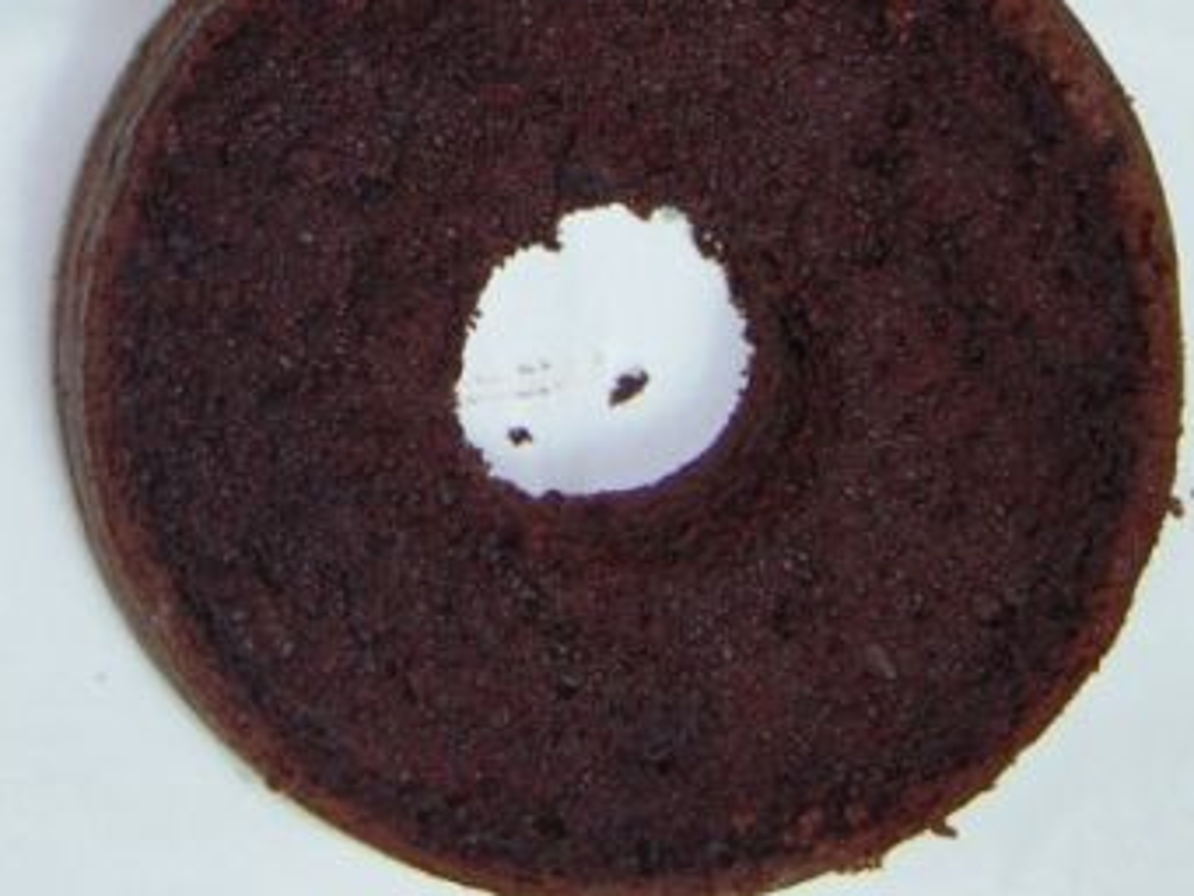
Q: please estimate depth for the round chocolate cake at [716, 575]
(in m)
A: 0.763 m
